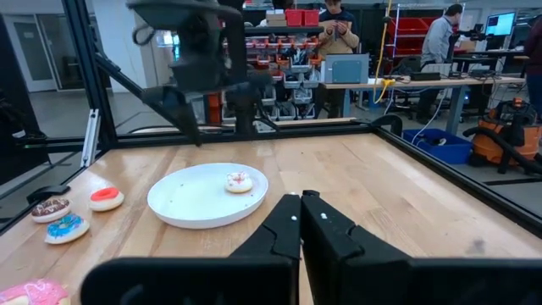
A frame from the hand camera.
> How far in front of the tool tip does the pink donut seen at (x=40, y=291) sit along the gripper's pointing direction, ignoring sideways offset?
0.098 m
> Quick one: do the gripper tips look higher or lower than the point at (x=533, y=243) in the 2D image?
higher
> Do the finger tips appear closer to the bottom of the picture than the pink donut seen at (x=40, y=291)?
no
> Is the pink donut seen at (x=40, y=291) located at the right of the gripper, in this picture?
no
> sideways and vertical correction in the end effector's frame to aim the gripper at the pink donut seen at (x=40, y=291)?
0.230 m to the left, 0.157 m down
